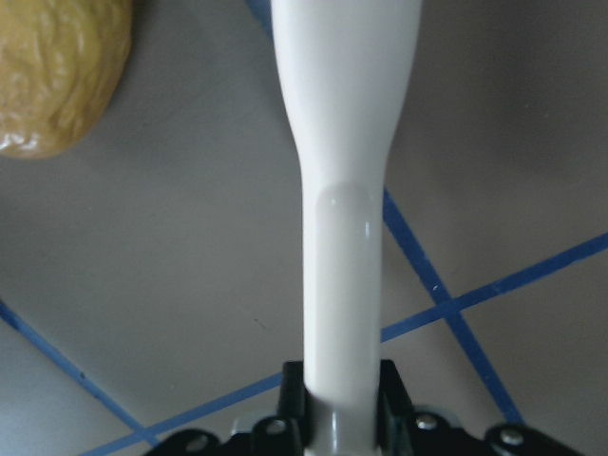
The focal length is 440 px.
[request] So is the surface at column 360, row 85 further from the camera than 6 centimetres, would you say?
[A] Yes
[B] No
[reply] [A]
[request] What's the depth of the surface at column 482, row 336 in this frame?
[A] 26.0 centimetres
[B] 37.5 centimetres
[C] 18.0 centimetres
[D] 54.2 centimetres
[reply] [A]
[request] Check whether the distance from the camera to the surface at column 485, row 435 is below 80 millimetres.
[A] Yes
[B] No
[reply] [B]
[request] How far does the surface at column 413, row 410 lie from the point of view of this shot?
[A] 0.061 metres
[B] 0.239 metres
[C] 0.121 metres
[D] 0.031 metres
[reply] [C]
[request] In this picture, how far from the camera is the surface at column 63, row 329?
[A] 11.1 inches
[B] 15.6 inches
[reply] [A]
